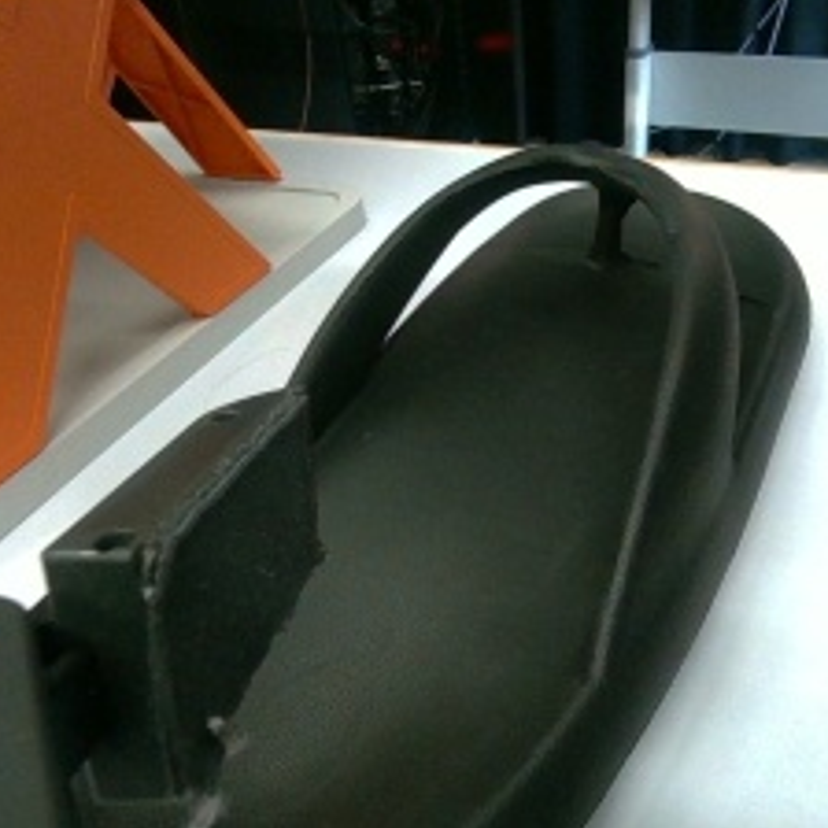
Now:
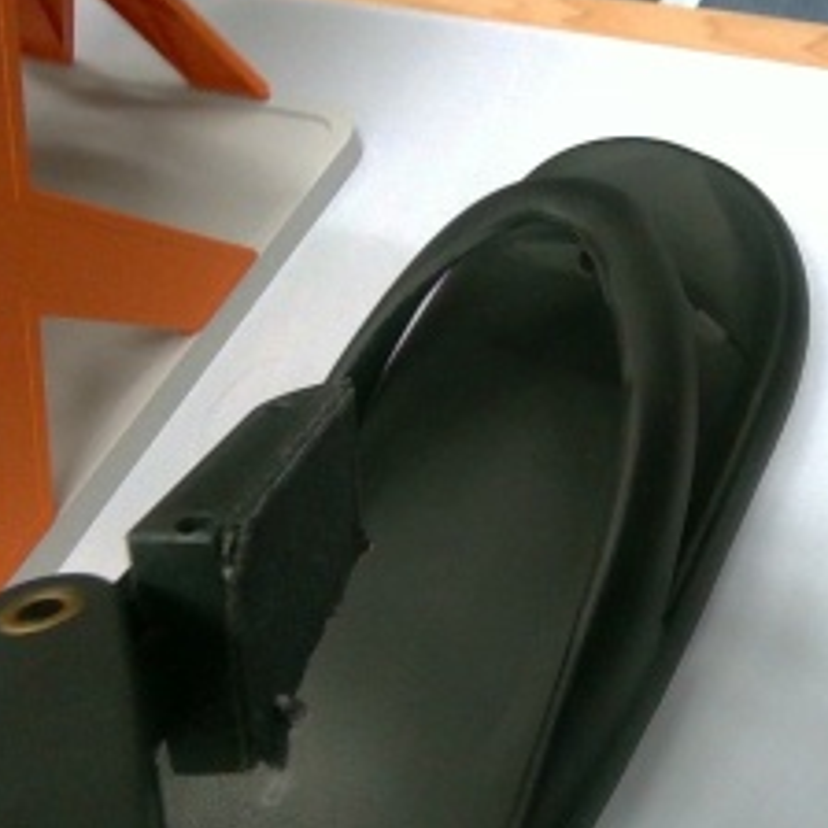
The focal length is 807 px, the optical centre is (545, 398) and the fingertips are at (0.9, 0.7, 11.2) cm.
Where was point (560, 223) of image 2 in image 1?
[584, 168]
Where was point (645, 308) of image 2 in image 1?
[688, 217]
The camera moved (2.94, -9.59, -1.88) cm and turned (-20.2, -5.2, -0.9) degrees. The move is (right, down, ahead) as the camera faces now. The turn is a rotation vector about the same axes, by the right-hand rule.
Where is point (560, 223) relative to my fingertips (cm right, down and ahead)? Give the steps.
Match in image 1: (584, 168)
Lens distortion: small
Without the rotation = (584, 168) rotated by (20.2, 5.2, 0.9) degrees = (680, -194)
Disparity in y = -194 - 223 = -417 px
Pixels from centre = -194 - 398 = -592 px
Depth = (focal length · move down - pixels from centre · move ahead) / disparity = (807 · (-9.59) - (-592) · (-1.88)) / (-417) = (-7739.13 - 1112.96) / (-417) = -8852.09 / (-417) = 21.2 cm
Right of the camera = (x - centre x) · depth / focal length = (560 - 545) · 21.2 / 807 = 0.4 cm
Down from the camera = (y - centre y) · depth / focal length = (223 - 398) · 21.2 / 807 = -4.6 cm
Offset = (right, down, depth) - fingertips = (0.4, -4.6, 21.2) - (0.9, 0.7, 11.2) = (-0.5, -5.3, 10.0) cm
Would closing now pinch that exact spot? no
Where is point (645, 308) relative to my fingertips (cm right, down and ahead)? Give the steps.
Match in image 1: (688, 217)
Lens distortion: small
Without the rotation = (688, 217) rotated by (20.2, 5.2, 0.9) degrees = (802, -128)
Disparity in y = -128 - 308 = -436 px
Pixels from centre = -128 - 398 = -526 px
Depth = (focal length · move down - pixels from centre · move ahead) / disparity = (807 · (-9.59) - (-526) · (-1.88)) / (-436) = (-7739.13 - 988.88) / (-436) = -8728.01 / (-436) = 20.0 cm
Right of the camera = (x - centre x) · depth / focal length = (645 - 545) · 20.0 / 807 = 2.5 cm
Down from the camera = (y - centre y) · depth / focal length = (308 - 398) · 20.0 / 807 = -2.2 cm
Offset = (right, down, depth) - fingertips = (2.5, -2.2, 20.0) - (0.9, 0.7, 11.2) = (1.6, -2.9, 8.8) cm
Would closing now pinch that exact spot? no
